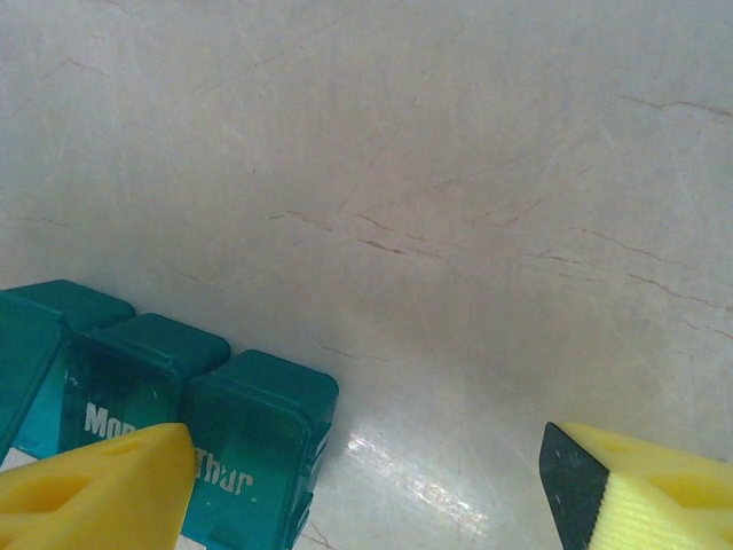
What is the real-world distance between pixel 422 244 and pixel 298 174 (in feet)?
0.105

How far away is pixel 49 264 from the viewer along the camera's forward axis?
124 mm

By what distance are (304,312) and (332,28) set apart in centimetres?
6.2

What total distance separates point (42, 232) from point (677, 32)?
15.3cm

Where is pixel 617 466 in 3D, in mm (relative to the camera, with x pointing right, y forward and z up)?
(40, 69, -30)

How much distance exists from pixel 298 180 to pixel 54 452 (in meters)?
0.083

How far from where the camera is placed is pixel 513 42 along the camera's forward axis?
0.086 meters

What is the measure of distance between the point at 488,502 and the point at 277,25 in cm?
11.7

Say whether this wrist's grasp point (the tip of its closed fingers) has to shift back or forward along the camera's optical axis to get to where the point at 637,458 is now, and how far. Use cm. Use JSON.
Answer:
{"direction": "back", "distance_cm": 2.1}

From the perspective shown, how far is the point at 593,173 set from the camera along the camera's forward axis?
0.086 metres

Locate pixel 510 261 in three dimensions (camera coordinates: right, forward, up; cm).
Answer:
(3.1, 9.3, 0.3)

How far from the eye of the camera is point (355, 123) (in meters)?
0.096

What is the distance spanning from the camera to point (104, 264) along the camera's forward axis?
11.9cm

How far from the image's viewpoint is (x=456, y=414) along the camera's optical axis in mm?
102

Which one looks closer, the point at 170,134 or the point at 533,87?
the point at 533,87

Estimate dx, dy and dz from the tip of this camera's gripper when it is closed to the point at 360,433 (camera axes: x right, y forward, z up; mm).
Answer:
(-2, 16, -3)

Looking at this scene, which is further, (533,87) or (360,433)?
(360,433)

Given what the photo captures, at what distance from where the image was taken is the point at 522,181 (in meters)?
0.090

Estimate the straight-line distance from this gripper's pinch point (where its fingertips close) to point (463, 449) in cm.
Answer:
2.5

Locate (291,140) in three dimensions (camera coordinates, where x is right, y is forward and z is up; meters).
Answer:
(-0.016, 0.100, 0.030)

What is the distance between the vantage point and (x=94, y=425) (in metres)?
0.097

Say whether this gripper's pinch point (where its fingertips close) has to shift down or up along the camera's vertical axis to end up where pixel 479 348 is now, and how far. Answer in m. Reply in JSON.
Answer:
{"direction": "up", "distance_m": 0.019}

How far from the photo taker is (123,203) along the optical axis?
0.375 ft

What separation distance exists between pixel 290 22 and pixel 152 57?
35 millimetres

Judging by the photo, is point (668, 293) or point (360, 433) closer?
point (668, 293)
